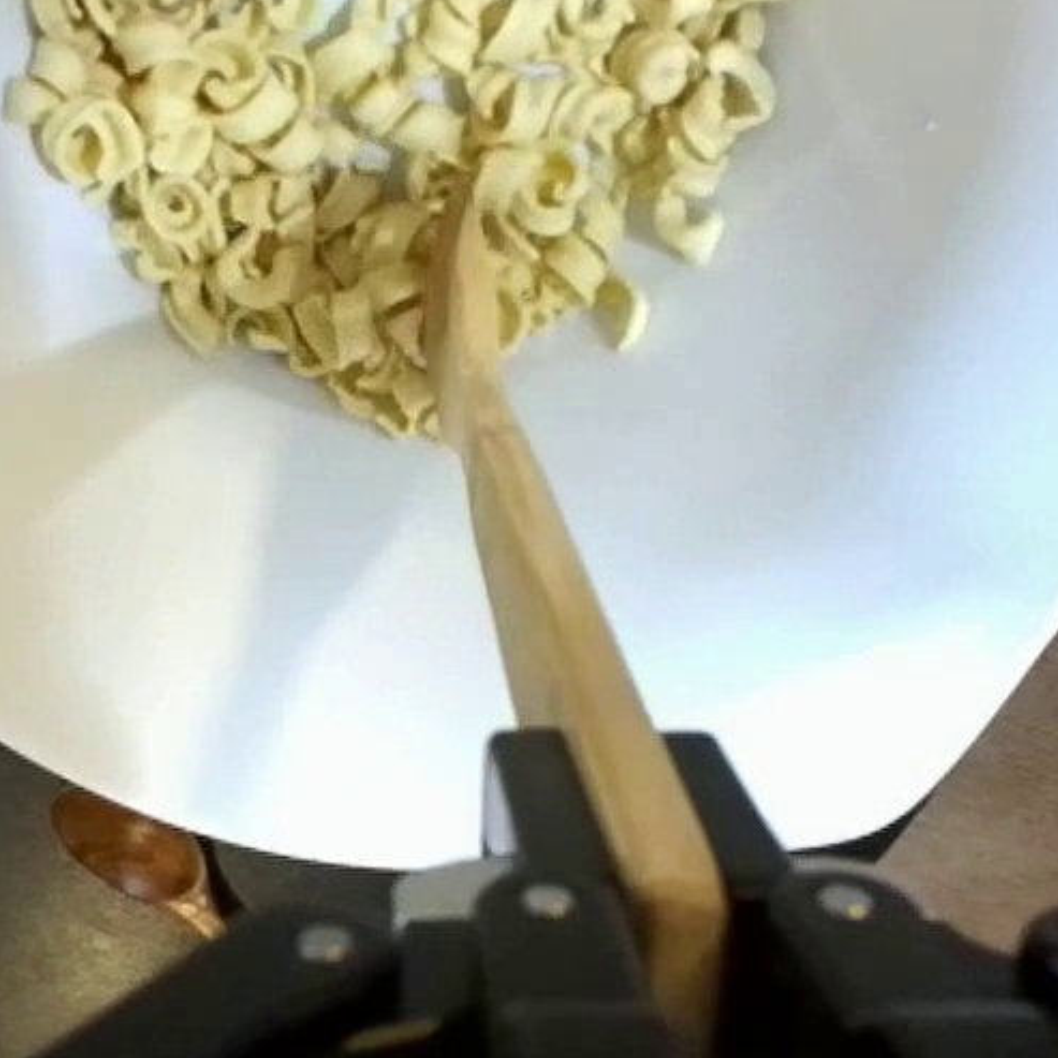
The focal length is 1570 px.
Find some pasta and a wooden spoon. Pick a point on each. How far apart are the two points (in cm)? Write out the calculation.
Pasta: pixel (529, 71), depth ≈ 31.3 cm
Wooden spoon: pixel (138, 855), depth ≈ 52.6 cm
Offset in the image plane ≈ 20.5 cm
Depth offset = 52.6 - 31.3 = 21.3 cm
Total distance = sqrt(offset in the image plane^2 + depth offset^2) = sqrt(20.5^2 + 21.3^2) = 29.6 cm
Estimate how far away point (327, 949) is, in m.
0.118
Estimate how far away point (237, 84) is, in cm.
30.7
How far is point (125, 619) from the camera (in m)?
0.311
